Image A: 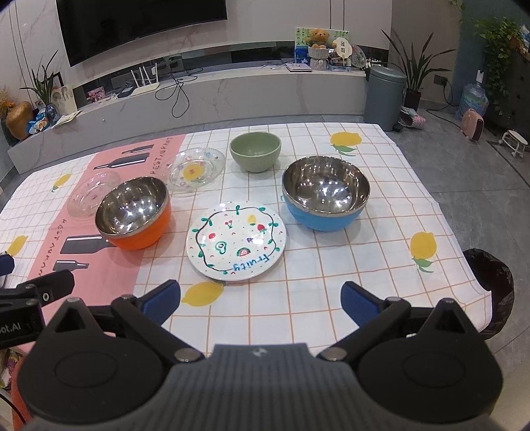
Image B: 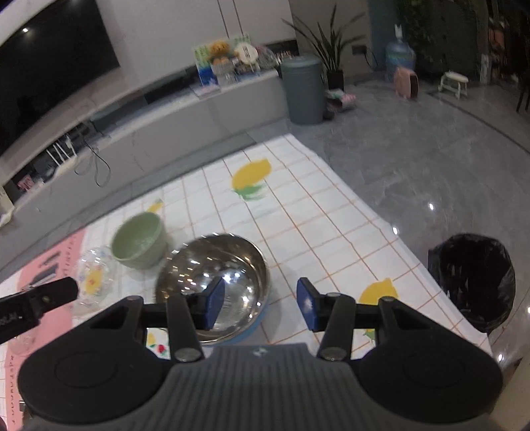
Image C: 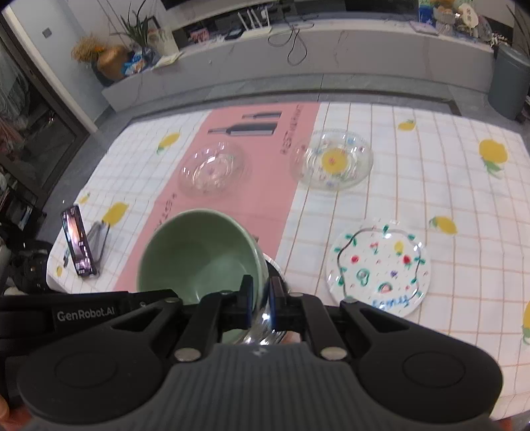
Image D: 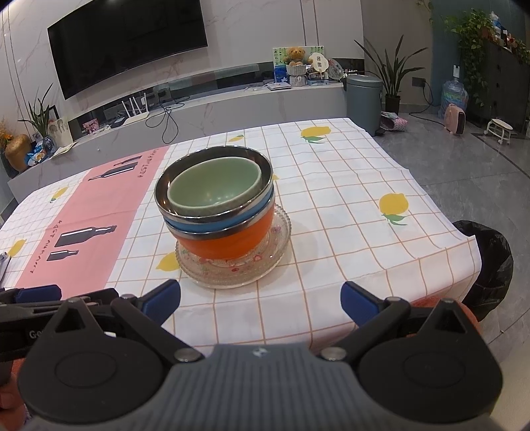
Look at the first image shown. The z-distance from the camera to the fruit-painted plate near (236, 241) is 361 mm.
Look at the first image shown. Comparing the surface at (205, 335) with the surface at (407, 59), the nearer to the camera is the surface at (205, 335).
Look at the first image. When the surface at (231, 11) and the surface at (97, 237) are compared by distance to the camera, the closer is the surface at (97, 237).
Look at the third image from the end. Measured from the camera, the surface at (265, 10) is 1235 mm away.
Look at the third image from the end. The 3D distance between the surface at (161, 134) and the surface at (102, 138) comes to 442 mm.
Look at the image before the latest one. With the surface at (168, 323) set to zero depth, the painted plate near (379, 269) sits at 234 mm.
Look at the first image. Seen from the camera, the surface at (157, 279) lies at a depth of 326 mm.
